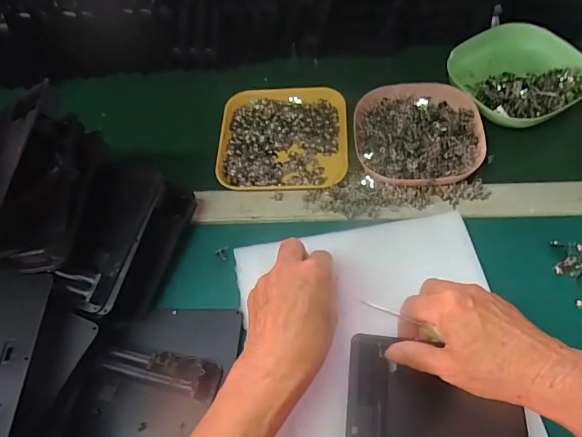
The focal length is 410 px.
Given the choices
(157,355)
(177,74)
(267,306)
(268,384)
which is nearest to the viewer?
(268,384)

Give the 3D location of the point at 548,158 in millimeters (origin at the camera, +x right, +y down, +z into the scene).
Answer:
(292, -68, 459)

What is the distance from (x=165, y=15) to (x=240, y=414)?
456 mm

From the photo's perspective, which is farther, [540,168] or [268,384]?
[540,168]

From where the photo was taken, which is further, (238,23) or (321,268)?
(238,23)

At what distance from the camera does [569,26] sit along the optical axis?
0.508m

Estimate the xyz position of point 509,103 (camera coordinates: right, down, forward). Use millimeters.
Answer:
(250, -131, 465)

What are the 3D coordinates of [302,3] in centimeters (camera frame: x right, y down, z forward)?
(1.4, -25.5, 49.8)

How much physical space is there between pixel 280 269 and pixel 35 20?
45.0cm

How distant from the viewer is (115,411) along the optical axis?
1.154 feet

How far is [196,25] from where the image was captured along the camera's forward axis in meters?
0.511

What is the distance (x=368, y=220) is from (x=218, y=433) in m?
0.244

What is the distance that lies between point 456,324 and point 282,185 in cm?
24.0

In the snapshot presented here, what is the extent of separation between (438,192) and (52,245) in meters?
0.354

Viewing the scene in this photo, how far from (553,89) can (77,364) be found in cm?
55.3

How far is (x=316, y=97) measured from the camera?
1.696 ft

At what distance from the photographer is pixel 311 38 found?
531mm

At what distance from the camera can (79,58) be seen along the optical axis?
57.3 centimetres

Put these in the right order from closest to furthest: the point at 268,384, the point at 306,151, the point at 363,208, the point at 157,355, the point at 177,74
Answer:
the point at 268,384 → the point at 157,355 → the point at 363,208 → the point at 306,151 → the point at 177,74

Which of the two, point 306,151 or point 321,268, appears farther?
point 306,151

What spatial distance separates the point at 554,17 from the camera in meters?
0.503

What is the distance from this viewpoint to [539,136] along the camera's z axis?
0.459 meters

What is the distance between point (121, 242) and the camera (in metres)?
0.377
